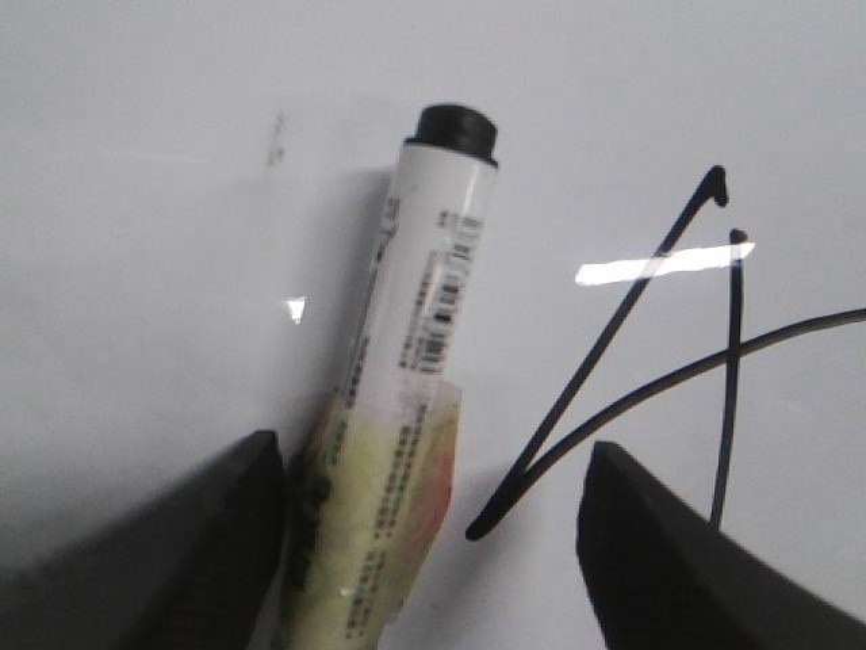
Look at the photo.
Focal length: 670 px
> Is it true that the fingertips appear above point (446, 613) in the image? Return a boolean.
true
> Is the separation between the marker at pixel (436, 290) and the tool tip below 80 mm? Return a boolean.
true
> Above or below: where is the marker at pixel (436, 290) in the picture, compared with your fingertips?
above
